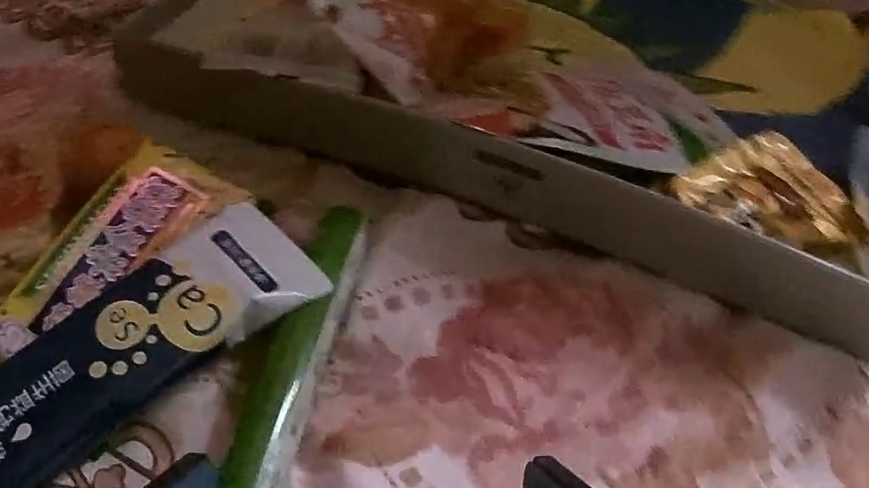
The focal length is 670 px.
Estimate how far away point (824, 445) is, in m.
0.180
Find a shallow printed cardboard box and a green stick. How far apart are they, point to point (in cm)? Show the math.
Shallow printed cardboard box: at (452, 151), depth ~ 22.5 cm
Green stick: at (292, 391), depth ~ 18.1 cm
Gap across the image ~ 9.2 cm
Depth gap = 22.5 - 18.1 = 4.4 cm
Total distance = sqrt(gap across the image**2 + depth gap**2) = sqrt(9.2**2 + 4.4**2) = 10.2 cm
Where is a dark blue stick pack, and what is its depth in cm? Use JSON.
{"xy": [71, 399], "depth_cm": 16.9}
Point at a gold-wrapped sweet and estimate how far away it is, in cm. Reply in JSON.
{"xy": [771, 196], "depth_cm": 22.9}
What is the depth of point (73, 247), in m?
0.200
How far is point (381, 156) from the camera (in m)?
0.244
